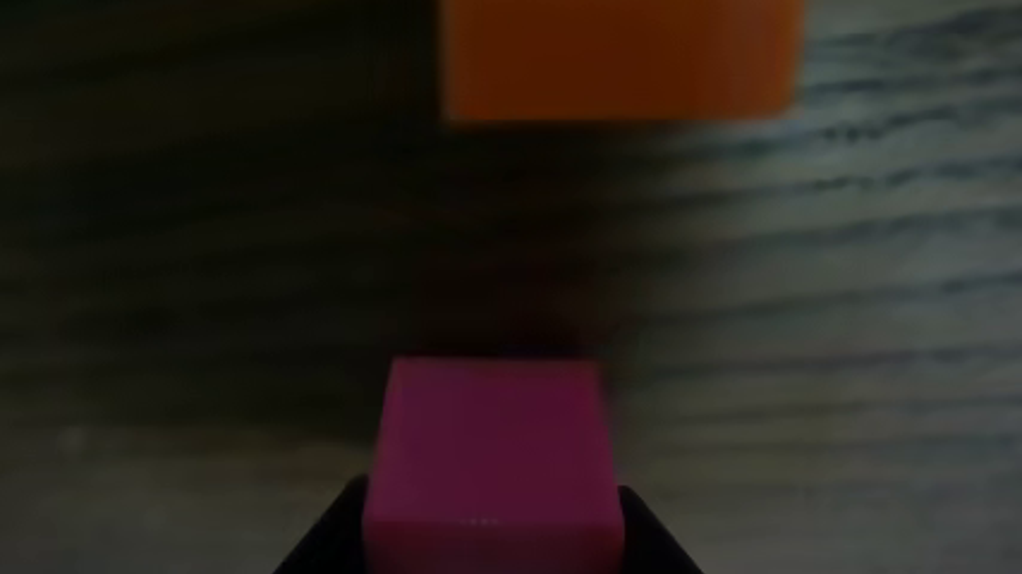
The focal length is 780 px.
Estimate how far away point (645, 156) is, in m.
0.09
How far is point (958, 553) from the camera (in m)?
0.12
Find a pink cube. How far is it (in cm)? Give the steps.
Pixel: (494, 529)
Edges: (365, 516), (621, 516)
Span in pixels = 621 - 365 = 256 px
Real span: about 2.5 cm
Distance = focal length * real span / span in pixels = 780 * 2.5 / 256 = 7.6 cm
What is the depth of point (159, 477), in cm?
11.5
